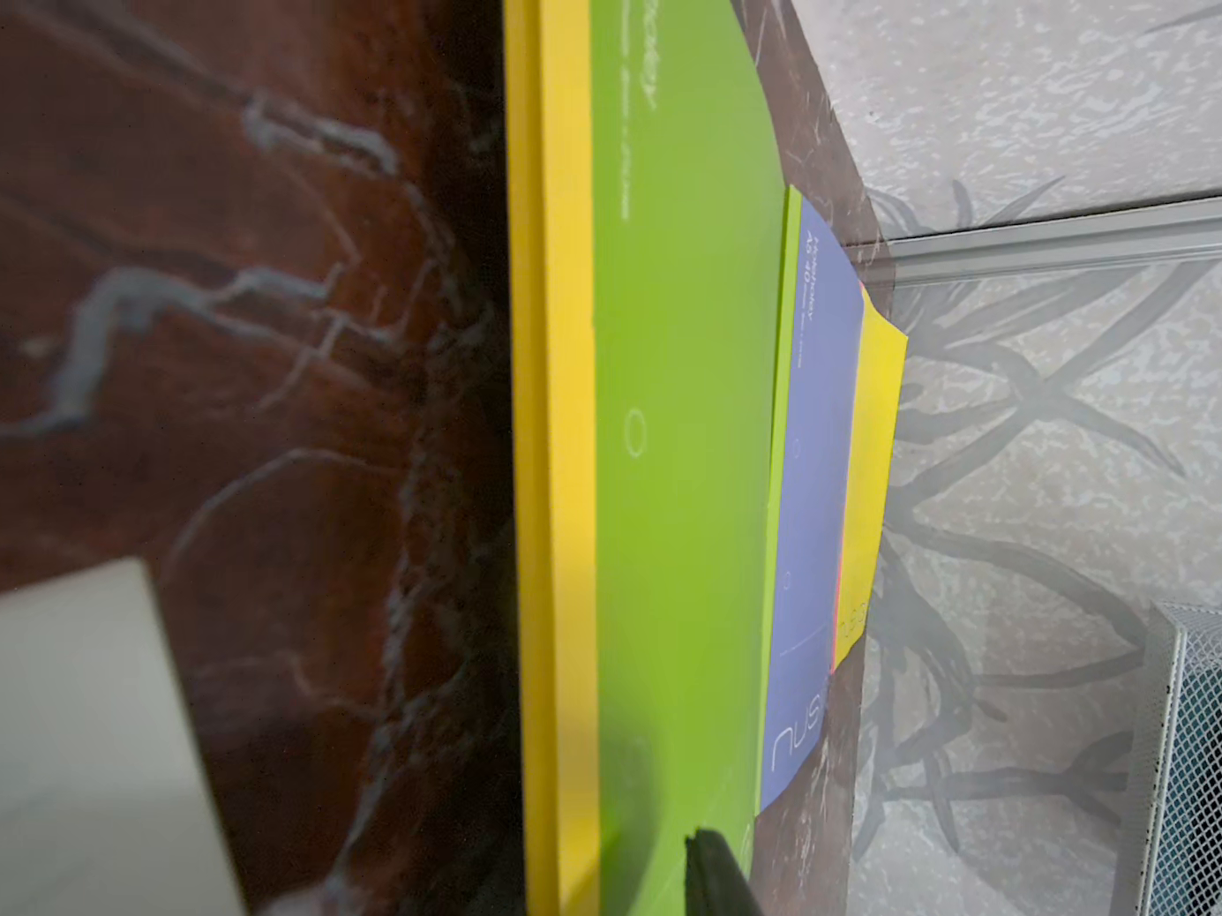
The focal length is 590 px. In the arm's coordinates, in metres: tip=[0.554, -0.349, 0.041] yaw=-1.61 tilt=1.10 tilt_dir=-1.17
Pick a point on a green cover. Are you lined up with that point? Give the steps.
Green cover: pixel (682, 411)
Spot straight below the gripper: (617, 862)
Error right in the image ≈ 0.028 m
Error up in the image ≈ 0.070 m
Image right, in the arm's axes = (cos(yaw), sin(yaw)) = (cos(-1.61), sin(-1.61)) = (-0.039, -0.999)
Image up, in the arm's axes = (-sin(yaw), cos(yaw)) = (0.999, -0.039)
Move = error right × image right + error up × image up = 0.028 × (-0.039, -0.999) + 0.070 × (0.999, -0.039) = (0.069, -0.031) m
Target = tip + move = (0.554, -0.349) + (0.069, -0.031) = (0.623, -0.380) m
Distance to move = √(0.069² + (-0.031)²) = 0.076 m
Lined up (within 0.02 m)? 0.076 ≥ 0.02, so no
